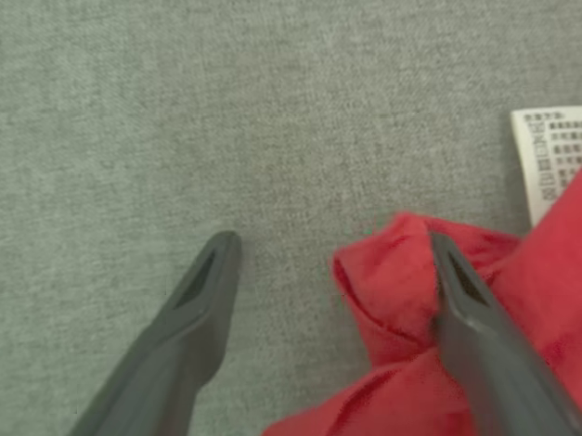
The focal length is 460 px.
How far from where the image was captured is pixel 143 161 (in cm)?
10.3

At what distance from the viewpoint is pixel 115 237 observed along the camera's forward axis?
0.100 metres

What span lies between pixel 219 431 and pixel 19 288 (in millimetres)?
53

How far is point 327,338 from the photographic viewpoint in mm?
98

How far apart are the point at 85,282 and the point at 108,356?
0.017 m

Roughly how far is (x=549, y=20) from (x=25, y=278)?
0.140 meters

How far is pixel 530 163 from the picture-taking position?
10.5 centimetres

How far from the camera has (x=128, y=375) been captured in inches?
2.77

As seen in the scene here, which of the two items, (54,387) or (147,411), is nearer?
(147,411)

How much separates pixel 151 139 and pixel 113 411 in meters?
0.061

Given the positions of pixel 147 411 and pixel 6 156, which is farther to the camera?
pixel 6 156

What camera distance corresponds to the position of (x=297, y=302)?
0.099 m

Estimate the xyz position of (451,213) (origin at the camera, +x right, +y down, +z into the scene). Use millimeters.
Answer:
(37, -1, 102)

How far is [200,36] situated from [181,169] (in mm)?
33

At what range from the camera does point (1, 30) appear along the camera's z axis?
10.9 cm

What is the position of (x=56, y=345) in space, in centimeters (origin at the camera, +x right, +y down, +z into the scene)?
(-5.0, 2.7, 9.7)

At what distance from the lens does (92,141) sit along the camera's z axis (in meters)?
0.104

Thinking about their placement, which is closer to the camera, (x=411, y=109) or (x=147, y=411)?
(x=147, y=411)

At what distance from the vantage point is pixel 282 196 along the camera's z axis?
10.2 centimetres

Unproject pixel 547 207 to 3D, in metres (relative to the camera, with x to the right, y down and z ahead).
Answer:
(0.060, -0.003, 0.102)
